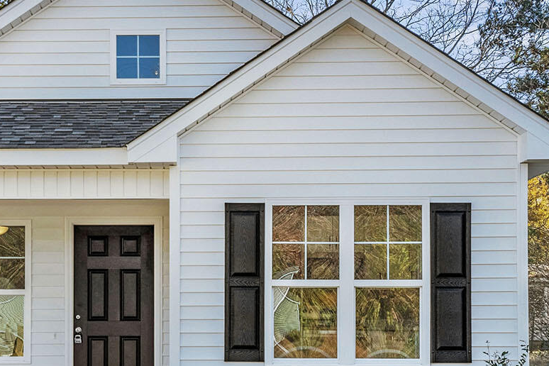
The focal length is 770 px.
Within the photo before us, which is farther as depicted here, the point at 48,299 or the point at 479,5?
the point at 479,5

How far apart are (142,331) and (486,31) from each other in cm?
1692

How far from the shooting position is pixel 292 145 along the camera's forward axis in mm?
8155

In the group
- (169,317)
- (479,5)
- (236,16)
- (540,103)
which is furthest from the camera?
(479,5)

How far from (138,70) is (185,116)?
8.99 feet

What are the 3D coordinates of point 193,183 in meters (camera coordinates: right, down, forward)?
(-0.85, 0.00, 8.04)

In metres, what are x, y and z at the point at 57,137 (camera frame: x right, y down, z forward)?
(-2.32, -0.48, 8.03)

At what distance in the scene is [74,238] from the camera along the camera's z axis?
918cm

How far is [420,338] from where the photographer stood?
319 inches

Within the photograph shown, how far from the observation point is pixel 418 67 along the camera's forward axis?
8.33 m

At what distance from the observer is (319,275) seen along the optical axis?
806 cm

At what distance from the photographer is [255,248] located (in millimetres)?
7998

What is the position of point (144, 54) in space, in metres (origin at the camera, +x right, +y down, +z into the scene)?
(-1.77, -1.73, 10.37)

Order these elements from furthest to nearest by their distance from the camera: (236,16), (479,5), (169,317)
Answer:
(479,5) → (236,16) → (169,317)

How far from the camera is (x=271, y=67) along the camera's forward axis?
8044 millimetres

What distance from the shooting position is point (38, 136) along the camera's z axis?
806 centimetres

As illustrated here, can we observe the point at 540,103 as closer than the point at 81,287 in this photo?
No

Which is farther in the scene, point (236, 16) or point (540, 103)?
point (540, 103)

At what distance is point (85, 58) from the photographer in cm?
1022

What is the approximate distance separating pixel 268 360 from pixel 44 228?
126 inches

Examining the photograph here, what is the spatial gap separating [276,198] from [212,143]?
0.89 meters

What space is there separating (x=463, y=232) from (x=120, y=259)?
13.0 feet

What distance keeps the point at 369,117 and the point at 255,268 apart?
197 cm
